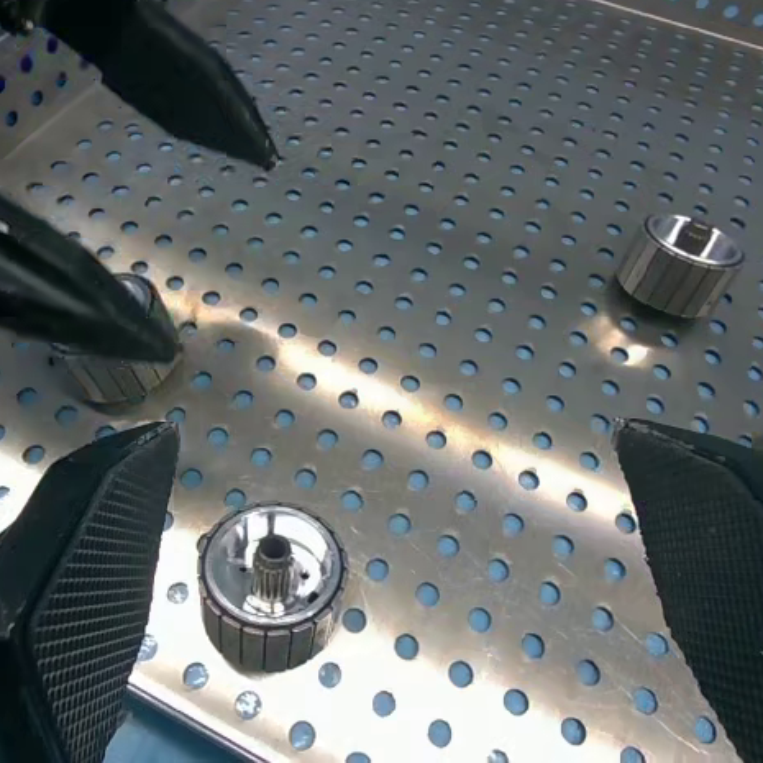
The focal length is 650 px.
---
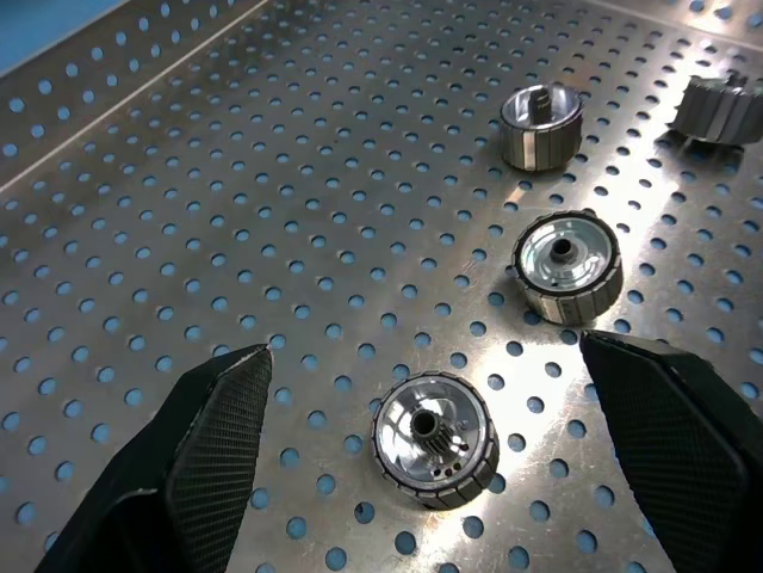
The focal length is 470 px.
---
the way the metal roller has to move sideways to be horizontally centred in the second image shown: left.
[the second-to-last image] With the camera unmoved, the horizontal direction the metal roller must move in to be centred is left.
